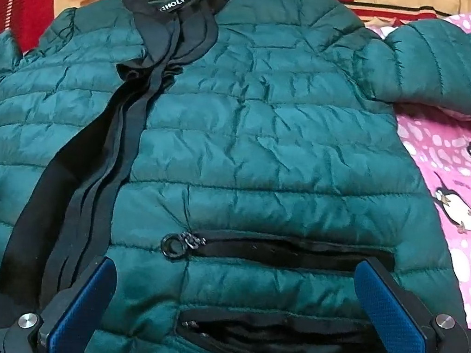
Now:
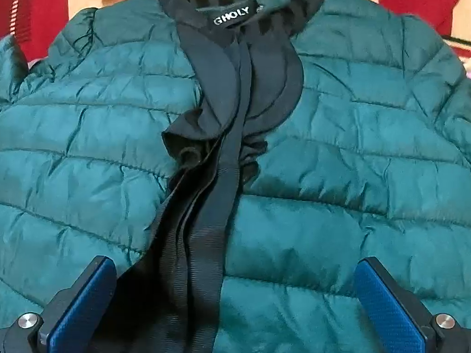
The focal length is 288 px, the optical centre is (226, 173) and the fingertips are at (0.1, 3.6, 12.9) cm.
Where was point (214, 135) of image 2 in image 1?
[149, 66]
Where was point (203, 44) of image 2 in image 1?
[150, 23]
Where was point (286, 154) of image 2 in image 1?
[194, 73]
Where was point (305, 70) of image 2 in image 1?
[219, 32]
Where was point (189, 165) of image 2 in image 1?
[132, 78]
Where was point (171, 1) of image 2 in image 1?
out of view
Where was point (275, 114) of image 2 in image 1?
[191, 55]
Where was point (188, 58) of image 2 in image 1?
[140, 34]
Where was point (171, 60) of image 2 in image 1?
[129, 36]
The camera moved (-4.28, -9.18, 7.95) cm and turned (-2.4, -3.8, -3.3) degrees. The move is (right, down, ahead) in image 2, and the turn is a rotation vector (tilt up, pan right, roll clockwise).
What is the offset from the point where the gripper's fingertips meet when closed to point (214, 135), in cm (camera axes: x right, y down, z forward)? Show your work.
Match in image 1: (149, 66)
Lens distortion: too large to triangulate
Estimated depth ≈ 17.0 cm
Right of the camera = (x − centre x) × depth / focal length = (214 − 226) × 17.0 / 288 = -0.7 cm
Down from the camera = (y − centre y) × depth / focal length = (135 − 173) × 17.0 / 288 = -2.2 cm
Offset = (right, down, depth) − fingertips = (-0.7, -2.2, 17.0) − (0.1, 3.6, 12.9) = (-0.8, -5.8, 4.1) cm
Between the fingers? no
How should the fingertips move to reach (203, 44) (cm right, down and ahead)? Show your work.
Match in image 1: (150, 23)
Lens distortion: too large to triangulate
Estimated depth ≈ 24.2 cm
Right of the camera ≈ -2.1 cm
Down from the camera ≈ -11.7 cm
Offset = (right, down, depth) − fingertips = (-2.1, -11.7, 24.2) − (0.1, 3.6, 12.9) = (-2.2, -15.3, 11.3) cm
Between the fingers? no
